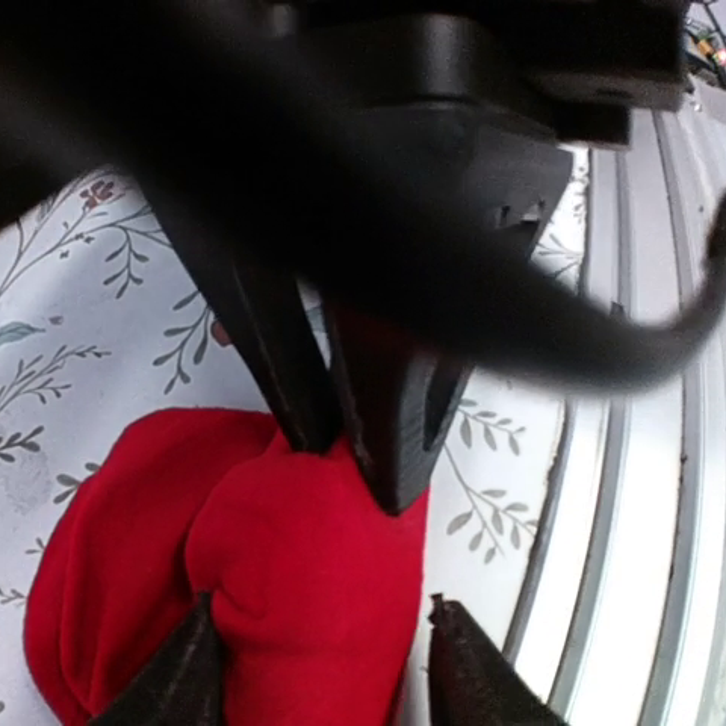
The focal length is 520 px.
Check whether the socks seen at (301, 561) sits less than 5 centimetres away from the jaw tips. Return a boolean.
true
